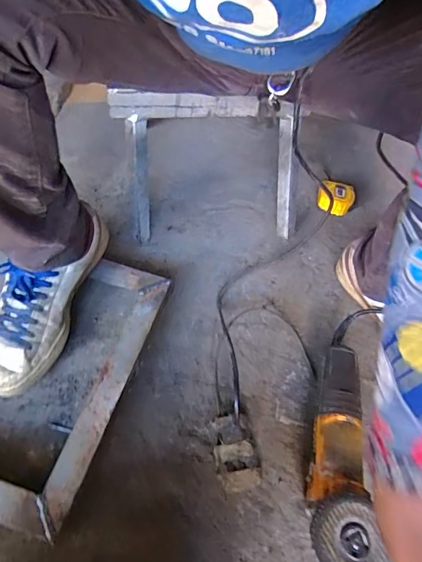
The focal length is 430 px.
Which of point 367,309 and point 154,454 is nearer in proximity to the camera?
point 154,454

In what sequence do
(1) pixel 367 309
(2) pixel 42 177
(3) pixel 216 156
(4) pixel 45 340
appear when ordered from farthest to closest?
(3) pixel 216 156 > (1) pixel 367 309 > (4) pixel 45 340 > (2) pixel 42 177

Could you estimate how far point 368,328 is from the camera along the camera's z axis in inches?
27.07

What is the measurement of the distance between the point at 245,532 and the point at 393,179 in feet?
2.240

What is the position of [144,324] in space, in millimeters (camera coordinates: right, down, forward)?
(-96, 63, 616)

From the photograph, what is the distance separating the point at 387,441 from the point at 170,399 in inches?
13.33

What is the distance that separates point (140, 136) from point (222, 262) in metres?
0.245

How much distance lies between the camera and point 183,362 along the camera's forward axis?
63.6 cm

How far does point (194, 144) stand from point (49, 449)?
63.5 cm

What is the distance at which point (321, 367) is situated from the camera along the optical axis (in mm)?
640

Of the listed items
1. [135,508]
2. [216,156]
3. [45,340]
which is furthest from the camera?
[216,156]

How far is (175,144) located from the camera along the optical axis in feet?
2.837

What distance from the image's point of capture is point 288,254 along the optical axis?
0.742 metres

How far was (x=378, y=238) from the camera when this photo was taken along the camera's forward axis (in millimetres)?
582

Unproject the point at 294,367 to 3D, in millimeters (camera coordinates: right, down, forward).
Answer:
(125, 129, 643)

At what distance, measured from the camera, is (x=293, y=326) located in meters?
0.685

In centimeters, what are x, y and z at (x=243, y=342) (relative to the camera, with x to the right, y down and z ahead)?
(5.0, 9.5, 66.4)

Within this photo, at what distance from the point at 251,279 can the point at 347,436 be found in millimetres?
293

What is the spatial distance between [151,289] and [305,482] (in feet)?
1.122

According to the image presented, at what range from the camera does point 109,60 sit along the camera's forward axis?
15.04 inches

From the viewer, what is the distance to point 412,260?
1.002 ft

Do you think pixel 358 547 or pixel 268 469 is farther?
pixel 268 469

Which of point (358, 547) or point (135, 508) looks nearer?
point (358, 547)
